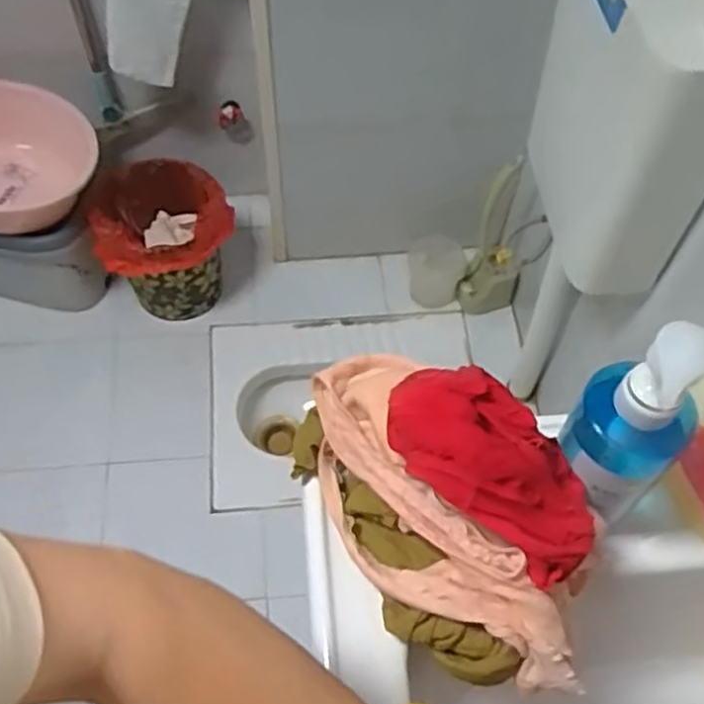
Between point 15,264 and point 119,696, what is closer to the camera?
point 119,696

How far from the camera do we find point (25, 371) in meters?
1.70

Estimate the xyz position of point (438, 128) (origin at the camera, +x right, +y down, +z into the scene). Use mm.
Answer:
(204, -518, 1756)

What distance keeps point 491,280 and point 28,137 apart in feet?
3.52

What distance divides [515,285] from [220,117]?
0.81 meters

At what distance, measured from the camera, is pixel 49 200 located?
1511 mm

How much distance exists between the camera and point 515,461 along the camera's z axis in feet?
1.35

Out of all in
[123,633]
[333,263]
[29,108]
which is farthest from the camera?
[333,263]

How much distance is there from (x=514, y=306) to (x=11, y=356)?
1156mm

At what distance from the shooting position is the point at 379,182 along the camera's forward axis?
1.83 m

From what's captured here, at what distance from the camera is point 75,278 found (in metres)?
1.68

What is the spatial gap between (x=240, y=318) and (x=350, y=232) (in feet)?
1.16

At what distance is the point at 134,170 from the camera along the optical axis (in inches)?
65.36

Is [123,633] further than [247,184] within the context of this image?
No

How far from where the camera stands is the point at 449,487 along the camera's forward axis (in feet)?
1.37

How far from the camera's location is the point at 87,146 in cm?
168.3

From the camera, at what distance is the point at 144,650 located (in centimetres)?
28.4

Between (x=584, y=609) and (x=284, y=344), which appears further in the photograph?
(x=284, y=344)

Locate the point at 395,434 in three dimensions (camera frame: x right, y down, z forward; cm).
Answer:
(2.6, 5.1, 43.6)

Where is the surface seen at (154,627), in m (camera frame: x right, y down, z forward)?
(-0.078, 0.110, 0.283)

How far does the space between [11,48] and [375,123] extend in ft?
2.62

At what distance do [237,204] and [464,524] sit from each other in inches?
67.71

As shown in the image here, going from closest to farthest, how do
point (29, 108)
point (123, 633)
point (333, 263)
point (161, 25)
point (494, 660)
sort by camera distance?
point (123, 633) < point (494, 660) < point (161, 25) < point (29, 108) < point (333, 263)
